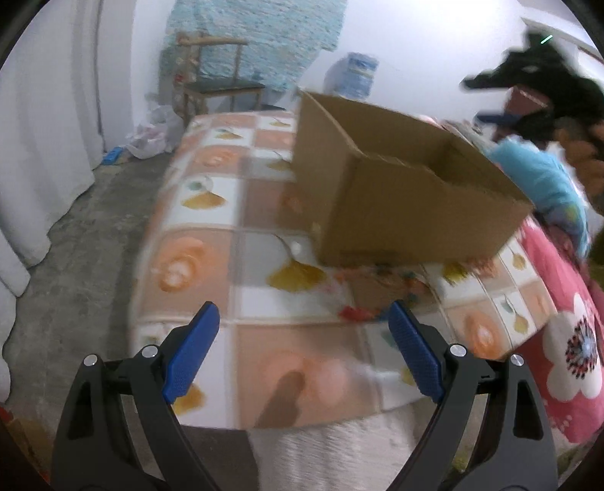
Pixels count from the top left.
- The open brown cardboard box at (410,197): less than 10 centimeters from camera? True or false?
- false
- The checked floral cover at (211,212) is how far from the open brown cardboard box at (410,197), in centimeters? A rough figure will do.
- Roughly 21 centimeters.
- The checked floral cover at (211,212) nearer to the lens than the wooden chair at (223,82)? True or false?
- true
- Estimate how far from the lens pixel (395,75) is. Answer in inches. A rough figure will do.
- Around 66 inches.
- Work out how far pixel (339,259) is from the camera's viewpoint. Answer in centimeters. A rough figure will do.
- About 23 centimeters from the camera.
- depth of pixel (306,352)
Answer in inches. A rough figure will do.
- The depth is 7 inches.
